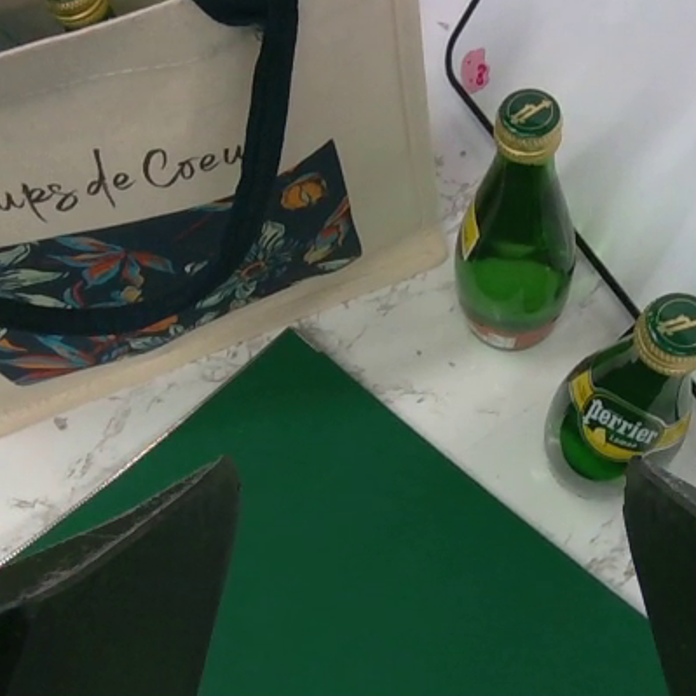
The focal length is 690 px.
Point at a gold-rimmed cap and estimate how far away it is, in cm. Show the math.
Position in the image: (529, 119)
Opposite edges: (528, 89), (528, 163)
Apparent size = 163 - 89 = 74 px
Real size ~ 2.9 cm
Depth = focal length * real size / apparent size = 690 * 2.9 / 74 = 27.0 cm
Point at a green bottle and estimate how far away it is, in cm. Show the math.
Position in the image: (517, 253)
Opposite edges: (464, 219), (569, 219)
Apparent size = 569 - 464 = 105 px
Real size ~ 5.2 cm
Depth = focal length * real size / apparent size = 690 * 5.2 / 105 = 34.2 cm
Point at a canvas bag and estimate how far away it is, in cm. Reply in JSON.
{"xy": [63, 168], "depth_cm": 25.9}
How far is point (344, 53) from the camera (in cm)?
28.6
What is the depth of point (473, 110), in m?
0.482
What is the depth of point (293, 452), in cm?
40.7
